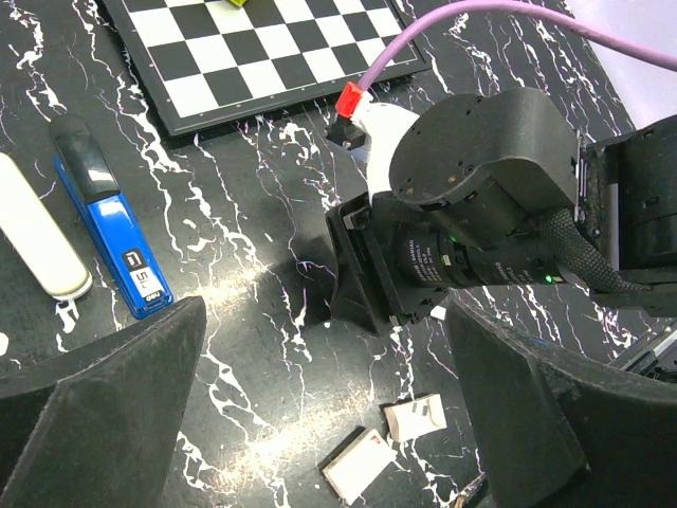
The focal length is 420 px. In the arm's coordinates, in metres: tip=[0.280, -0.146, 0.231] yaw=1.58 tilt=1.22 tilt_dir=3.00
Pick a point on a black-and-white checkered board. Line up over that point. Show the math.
Black-and-white checkered board: at (217, 62)
Going straight down, the gripper lands at: (226, 354)
Error right in the image ~ -0.035 m
Error up in the image ~ 0.259 m
Image right, in the arm's axes = (cos(yaw), sin(yaw)) = (cos(1.58), sin(1.58)) = (-0.009, 1.000)
Image up, in the arm's axes = (-sin(yaw), cos(yaw)) = (-1.000, -0.009)
Move = error right * image right + error up * image up = -0.035 * (-0.009, 1.000) + 0.259 * (-1.000, -0.009) = (-0.259, -0.037) m
New position = tip + move = (0.280, -0.146) + (-0.259, -0.037) = (0.021, -0.183) m
Length of the move = sqrt((-0.259)**2 + (-0.037)**2) = 0.262 m
Lined up before moving (within 0.02 m)? 0.262 >= 0.02, so no
